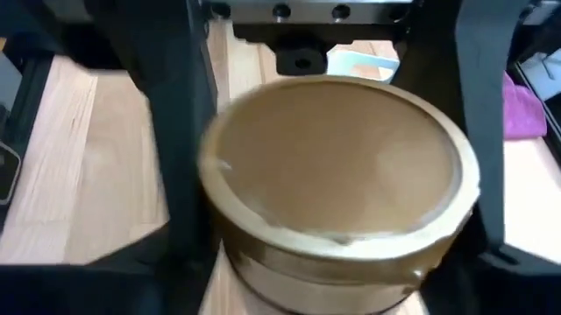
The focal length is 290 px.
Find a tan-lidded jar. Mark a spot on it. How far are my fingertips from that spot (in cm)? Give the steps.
Where the fingertips would meet: at (309, 208), depth ≈ 10.9 cm
Tan-lidded jar: at (339, 169), depth ≈ 6.3 cm
Ahead = object depth − fingertip depth = 6.3 − 10.9 = -4.6 cm
Right of the fingertips ≈ 0.2 cm
Down from the fingertips ≈ -1.6 cm
Total distance = √(ahead² + right² + down²) = √((-4.6)² + 0.2² + (-1.6)²) = 4.9 cm
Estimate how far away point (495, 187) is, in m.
0.068
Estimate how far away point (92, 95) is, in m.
0.293
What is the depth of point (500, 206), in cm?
6.8
